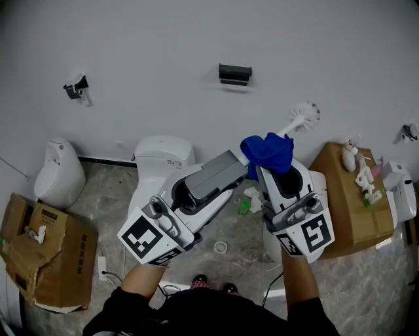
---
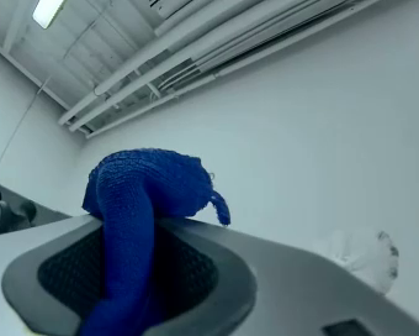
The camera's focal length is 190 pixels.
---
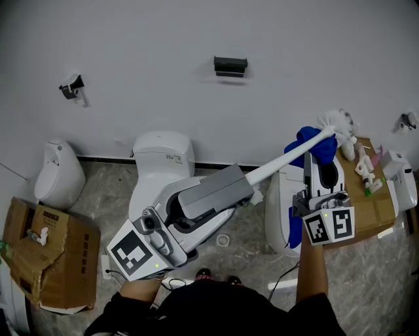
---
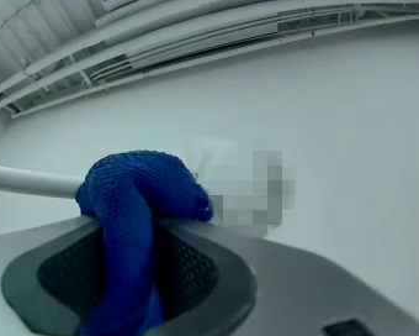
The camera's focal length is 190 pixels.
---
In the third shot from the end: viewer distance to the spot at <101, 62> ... 1.54 m.
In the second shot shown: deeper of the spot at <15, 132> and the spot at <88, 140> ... The spot at <88, 140>.
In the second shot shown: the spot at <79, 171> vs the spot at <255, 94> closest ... The spot at <255, 94>.
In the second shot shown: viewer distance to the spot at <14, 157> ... 1.29 m.
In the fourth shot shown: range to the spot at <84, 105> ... 1.33 m.
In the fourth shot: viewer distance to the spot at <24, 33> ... 0.88 m.
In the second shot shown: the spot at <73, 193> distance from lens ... 1.65 m.
